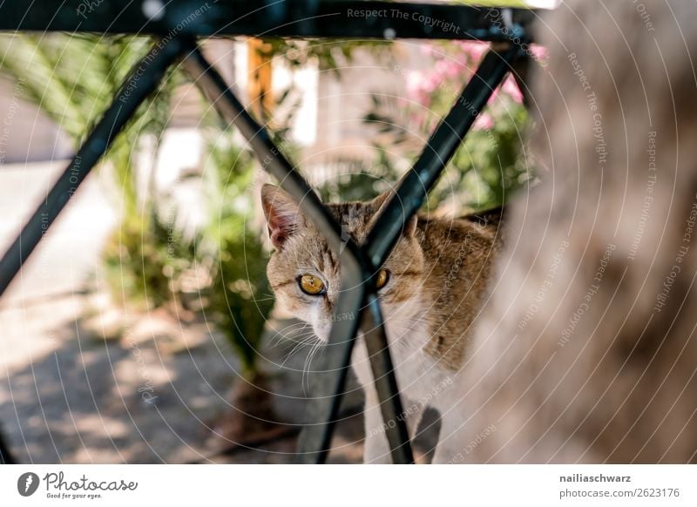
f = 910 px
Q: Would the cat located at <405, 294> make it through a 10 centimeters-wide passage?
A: no
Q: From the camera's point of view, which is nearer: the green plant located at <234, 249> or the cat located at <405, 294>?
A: cat
